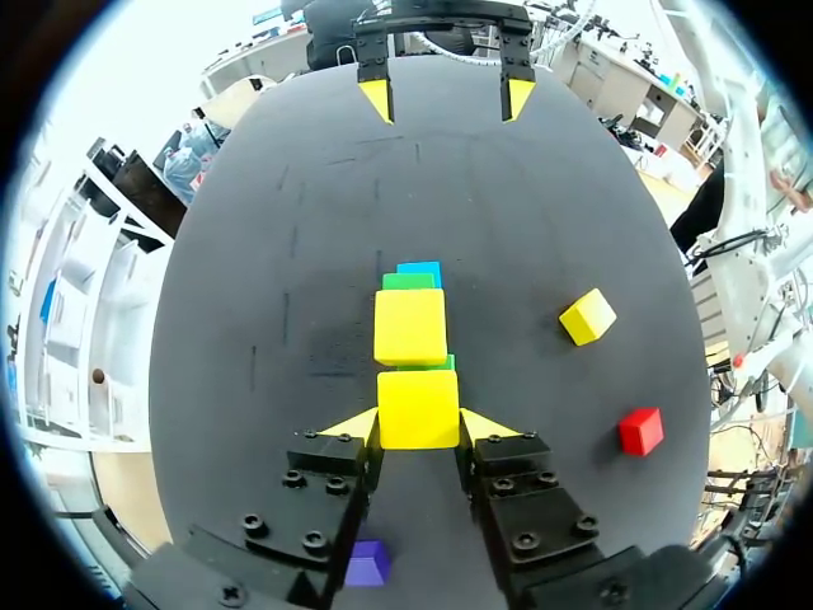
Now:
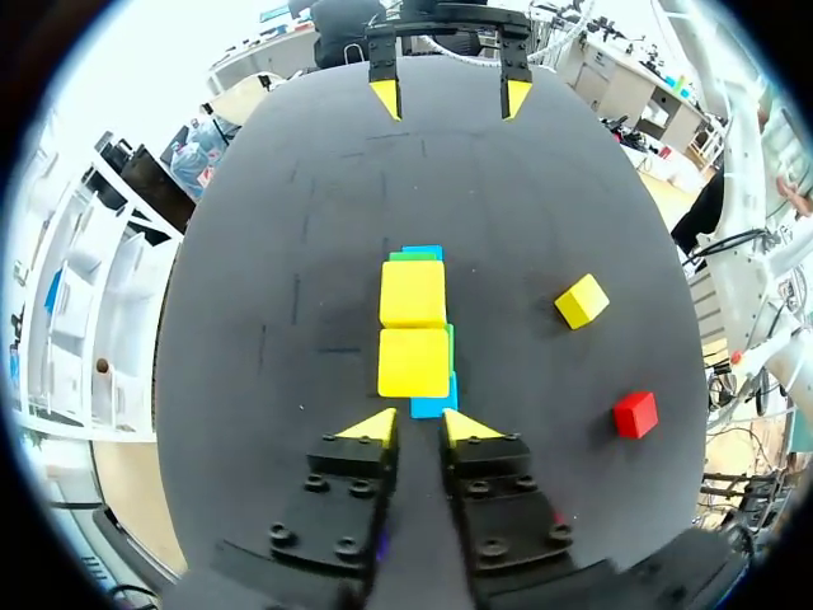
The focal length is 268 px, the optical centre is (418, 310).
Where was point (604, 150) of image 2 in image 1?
[605, 152]
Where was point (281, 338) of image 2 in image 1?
[271, 359]
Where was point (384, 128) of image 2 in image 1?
[376, 132]
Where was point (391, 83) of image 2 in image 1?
[382, 83]
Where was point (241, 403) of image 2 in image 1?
[233, 425]
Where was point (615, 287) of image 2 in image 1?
[622, 303]
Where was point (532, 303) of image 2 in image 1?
[536, 319]
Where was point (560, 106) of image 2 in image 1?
[559, 107]
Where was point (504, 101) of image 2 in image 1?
[505, 101]
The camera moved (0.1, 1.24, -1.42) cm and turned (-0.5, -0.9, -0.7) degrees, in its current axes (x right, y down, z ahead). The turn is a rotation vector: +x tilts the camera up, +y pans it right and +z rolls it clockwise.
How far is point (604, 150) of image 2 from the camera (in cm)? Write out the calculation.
Same point in image 1: (605, 152)
Lens distortion: too large to triangulate
Depth by eye ≈ 28.5 cm
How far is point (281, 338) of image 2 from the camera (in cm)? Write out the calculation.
Same point in image 1: (271, 359)
Lens distortion: too large to triangulate
Depth by eye ≈ 21.3 cm
